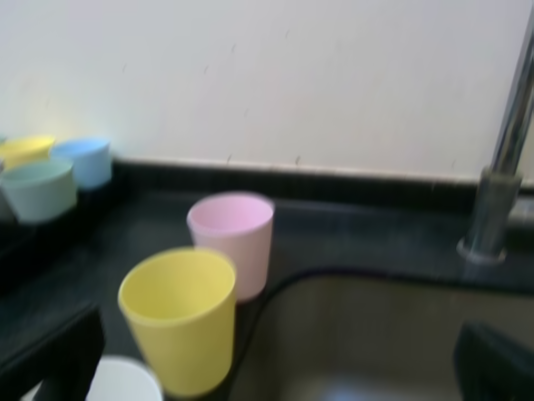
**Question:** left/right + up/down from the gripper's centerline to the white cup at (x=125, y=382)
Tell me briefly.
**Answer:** Translate 11.2 cm left and 16.0 cm down.

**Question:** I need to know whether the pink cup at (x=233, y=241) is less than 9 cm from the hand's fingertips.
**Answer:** No

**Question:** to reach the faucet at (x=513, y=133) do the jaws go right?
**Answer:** Yes

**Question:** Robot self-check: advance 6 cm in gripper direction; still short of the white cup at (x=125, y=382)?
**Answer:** Yes

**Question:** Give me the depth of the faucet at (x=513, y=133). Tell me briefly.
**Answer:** Somewhere near 33.1 cm.

